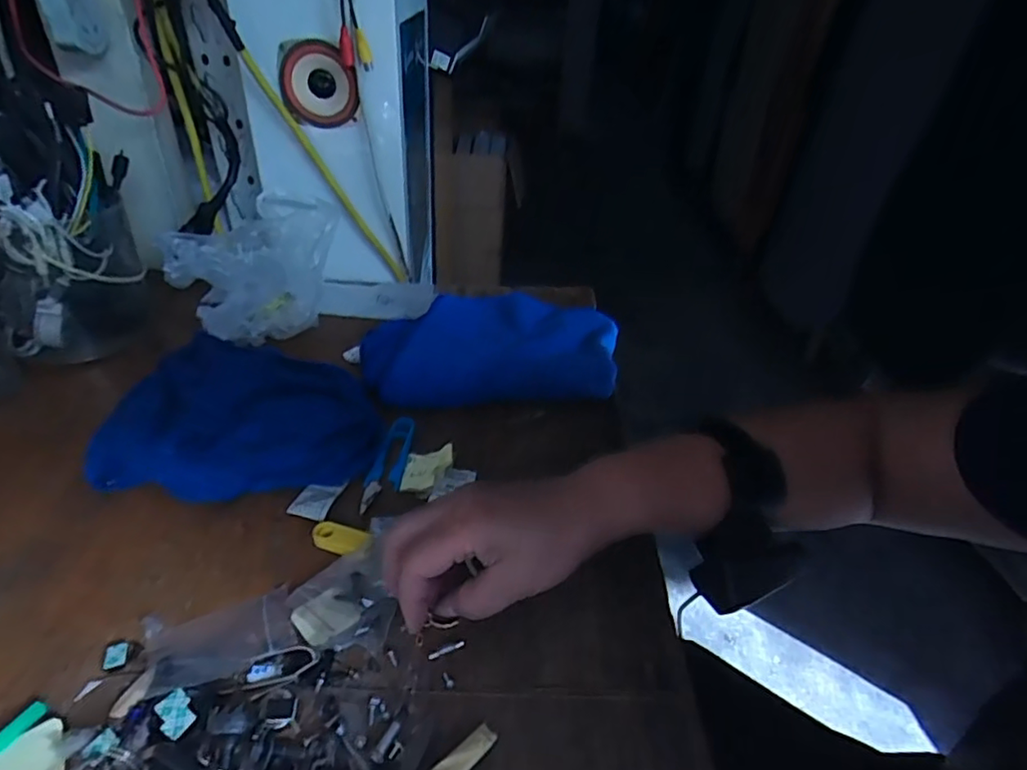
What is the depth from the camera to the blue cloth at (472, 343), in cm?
53.9
